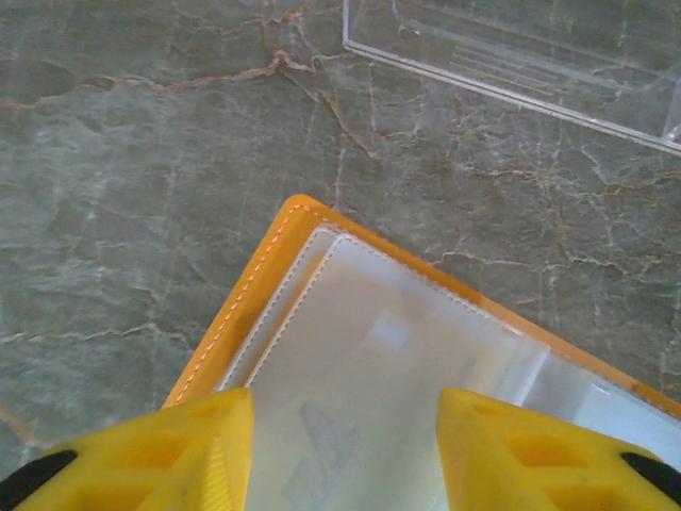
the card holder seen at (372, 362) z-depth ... 4 inches.
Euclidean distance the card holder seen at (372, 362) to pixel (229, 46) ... 4 inches.
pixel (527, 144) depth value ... 5 inches.
